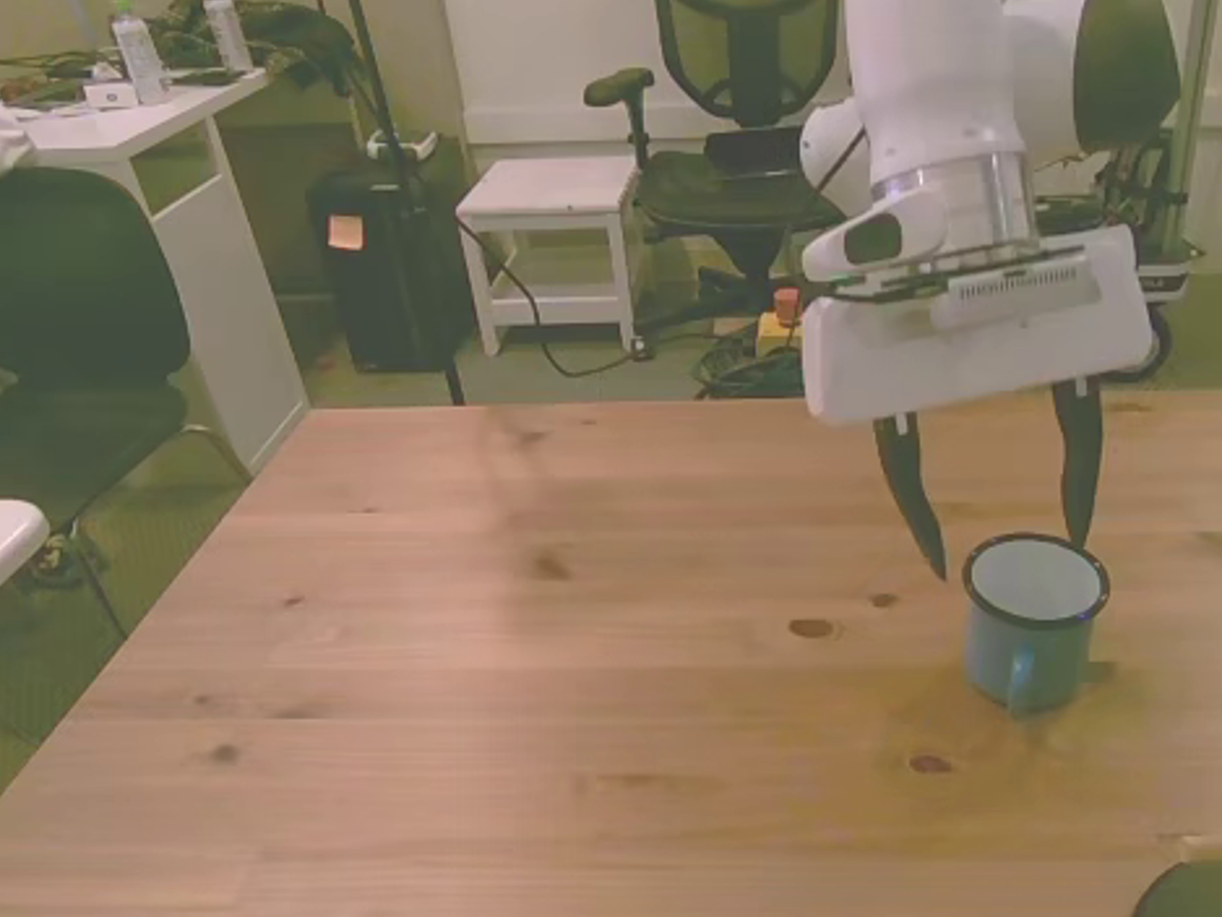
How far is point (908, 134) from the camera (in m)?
0.540
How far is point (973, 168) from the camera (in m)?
0.532
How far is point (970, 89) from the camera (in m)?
0.531
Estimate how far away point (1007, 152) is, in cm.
53.8
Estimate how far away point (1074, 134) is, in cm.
60.1
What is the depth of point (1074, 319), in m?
0.575
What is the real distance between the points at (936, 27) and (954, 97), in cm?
3.6
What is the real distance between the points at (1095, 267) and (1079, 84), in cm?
10.4
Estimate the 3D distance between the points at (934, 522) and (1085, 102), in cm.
25.4
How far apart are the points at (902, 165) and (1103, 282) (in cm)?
13.5
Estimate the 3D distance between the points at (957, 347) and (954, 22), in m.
0.167
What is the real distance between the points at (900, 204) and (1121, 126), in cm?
15.6
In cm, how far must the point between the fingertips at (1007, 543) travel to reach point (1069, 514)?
4.1
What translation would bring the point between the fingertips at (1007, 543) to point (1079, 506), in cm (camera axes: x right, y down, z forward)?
4.1, -2.2, -0.7
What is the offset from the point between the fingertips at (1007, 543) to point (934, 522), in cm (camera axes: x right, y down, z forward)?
-4.6, -1.3, -2.0
